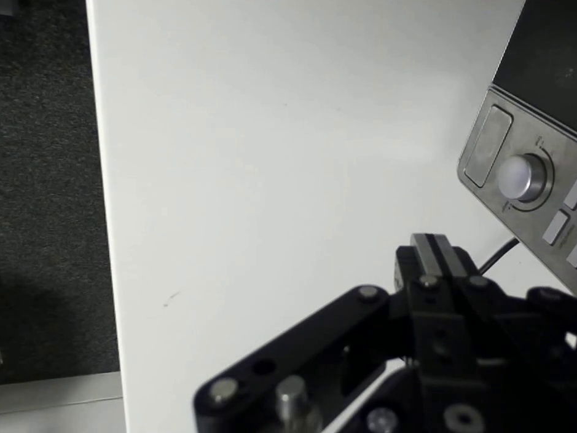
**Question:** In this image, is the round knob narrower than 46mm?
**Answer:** Yes

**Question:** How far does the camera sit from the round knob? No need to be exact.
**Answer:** 274mm

